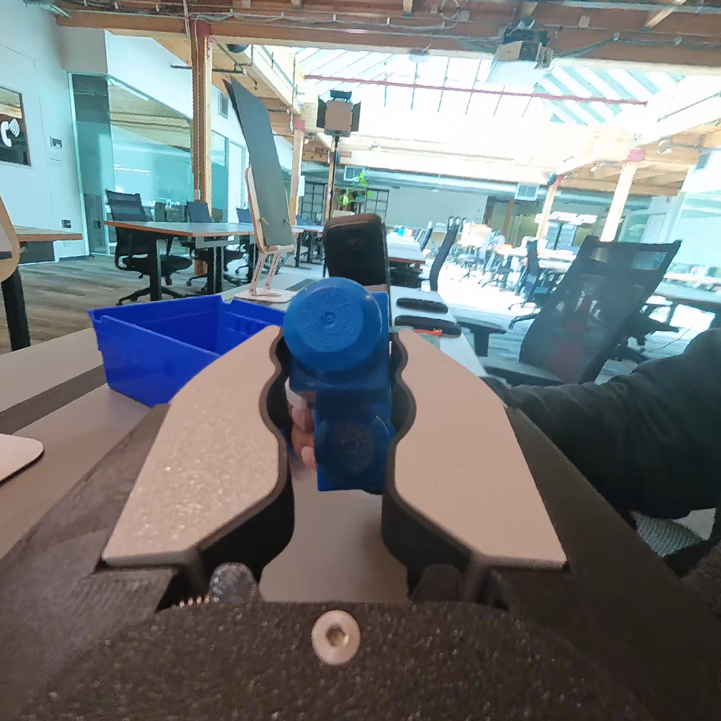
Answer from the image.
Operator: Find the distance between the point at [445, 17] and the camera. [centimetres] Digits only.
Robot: 439.1
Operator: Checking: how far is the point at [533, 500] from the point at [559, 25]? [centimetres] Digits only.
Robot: 578.6
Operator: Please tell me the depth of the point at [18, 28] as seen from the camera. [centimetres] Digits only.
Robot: 438.2
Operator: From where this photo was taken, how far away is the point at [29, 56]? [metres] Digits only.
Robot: 4.548
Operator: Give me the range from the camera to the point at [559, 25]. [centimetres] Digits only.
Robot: 424.1
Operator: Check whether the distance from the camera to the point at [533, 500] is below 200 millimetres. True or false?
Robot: true
